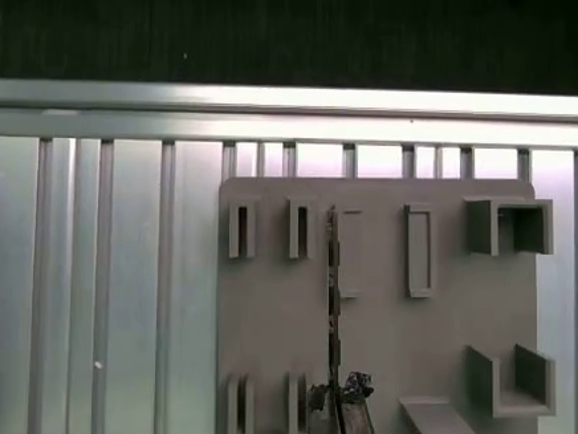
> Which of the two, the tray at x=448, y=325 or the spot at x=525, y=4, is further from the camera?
The spot at x=525, y=4.
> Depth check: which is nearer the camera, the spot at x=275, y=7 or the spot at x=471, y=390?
The spot at x=471, y=390.
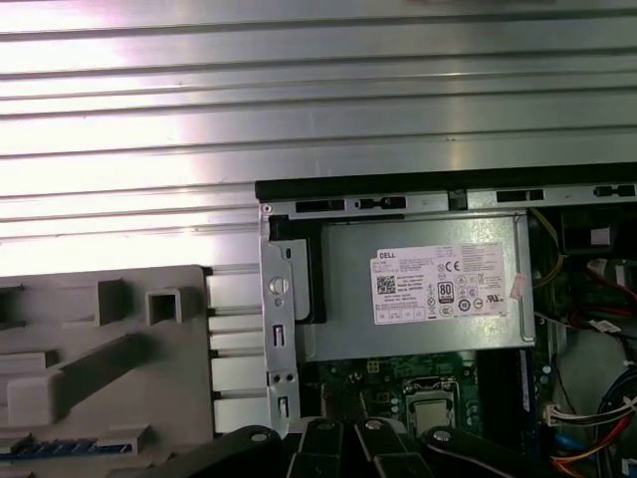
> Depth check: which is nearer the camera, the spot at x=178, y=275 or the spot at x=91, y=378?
The spot at x=91, y=378.
